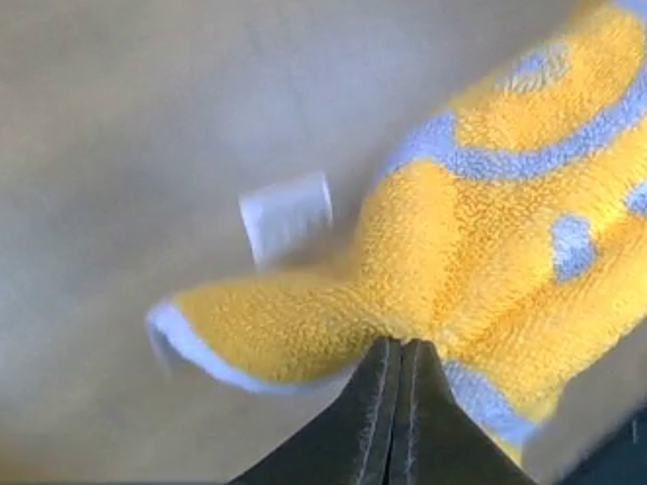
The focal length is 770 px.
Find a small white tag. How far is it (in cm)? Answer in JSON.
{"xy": [286, 214], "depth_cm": 38.2}
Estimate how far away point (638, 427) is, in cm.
45.3
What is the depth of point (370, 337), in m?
0.15
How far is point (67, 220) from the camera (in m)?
0.34
